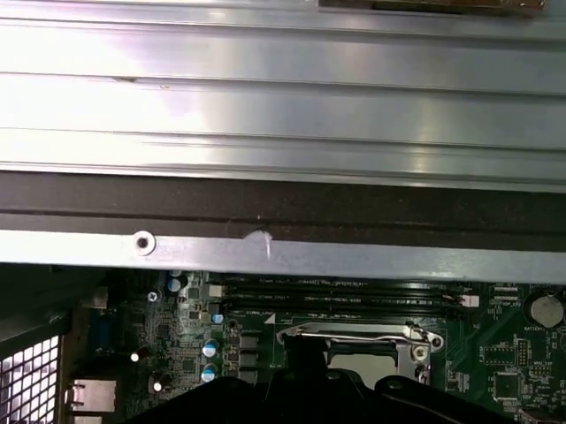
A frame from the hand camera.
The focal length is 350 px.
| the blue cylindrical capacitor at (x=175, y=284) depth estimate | 209 millimetres |
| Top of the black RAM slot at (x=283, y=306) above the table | 41 millimetres |
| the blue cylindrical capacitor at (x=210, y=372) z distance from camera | 205 millimetres |
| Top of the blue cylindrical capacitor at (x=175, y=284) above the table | 46 millimetres |
